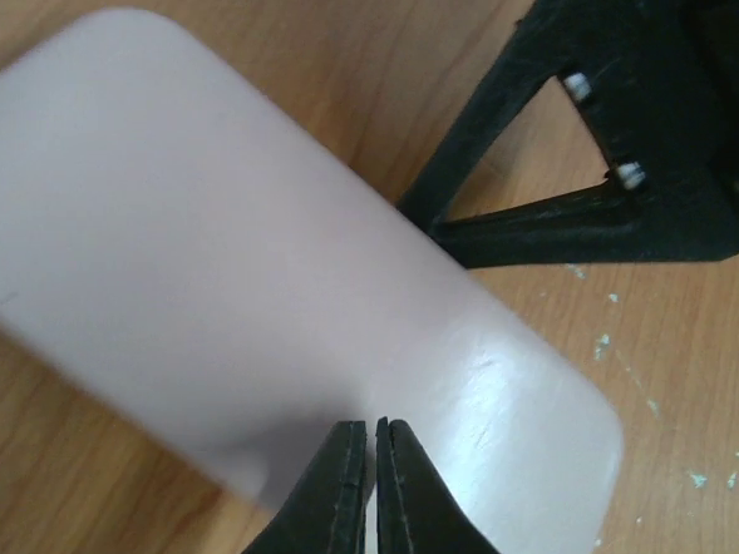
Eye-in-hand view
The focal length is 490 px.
**What depth would a depth sensor at the camera report for pixel <255, 153>? [cm] Return JSON.**
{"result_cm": 10.4}

**Does the camera see pixel <372, 151> from a shorter distance than pixel <630, 156>? Return JSON.**
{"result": false}

**Which is nearest the camera out of pixel <201, 415> and pixel <532, 352>? Return JSON.**
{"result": "pixel <201, 415>"}

**Please report the distance between the lens and pixel <193, 423>. [cm] Return JSON.**
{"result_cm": 8.9}

**Give me the depth of pixel <245, 217>. [cm] Return JSON.**
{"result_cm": 10.0}

**If you stretched a string from pixel <630, 156> straight to pixel <245, 217>, how long would it be? [cm] Return JSON.**
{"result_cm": 7.8}

